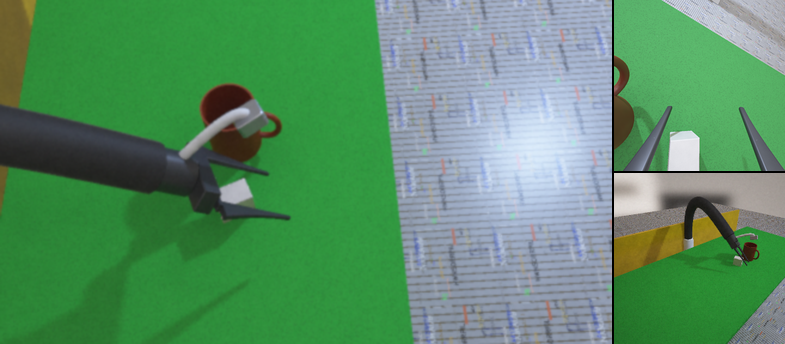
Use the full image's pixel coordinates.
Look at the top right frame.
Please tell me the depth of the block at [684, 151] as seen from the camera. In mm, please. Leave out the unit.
112
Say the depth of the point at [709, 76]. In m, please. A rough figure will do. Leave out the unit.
0.20
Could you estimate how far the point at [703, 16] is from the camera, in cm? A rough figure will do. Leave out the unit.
117
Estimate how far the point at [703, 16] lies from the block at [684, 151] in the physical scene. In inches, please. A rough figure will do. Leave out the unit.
55
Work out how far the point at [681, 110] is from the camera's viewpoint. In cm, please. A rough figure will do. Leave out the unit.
17
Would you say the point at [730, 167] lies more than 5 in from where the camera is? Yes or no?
yes
